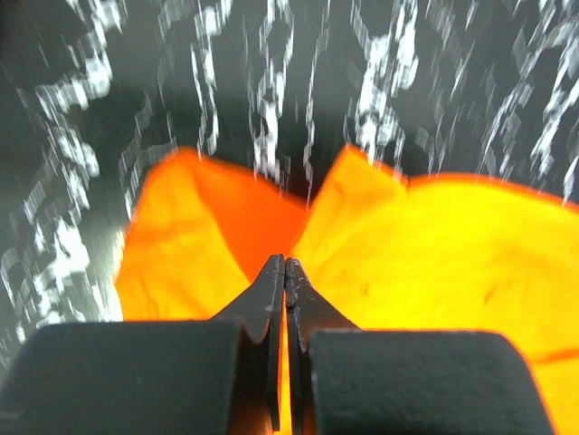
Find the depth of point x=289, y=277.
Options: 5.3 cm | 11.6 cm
11.6 cm
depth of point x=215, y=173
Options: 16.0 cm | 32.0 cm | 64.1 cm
32.0 cm
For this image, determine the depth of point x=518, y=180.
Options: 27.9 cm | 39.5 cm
39.5 cm
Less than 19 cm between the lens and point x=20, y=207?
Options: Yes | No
No
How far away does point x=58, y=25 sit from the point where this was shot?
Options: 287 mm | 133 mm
287 mm
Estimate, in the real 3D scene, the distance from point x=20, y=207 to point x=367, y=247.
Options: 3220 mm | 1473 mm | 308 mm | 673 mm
308 mm
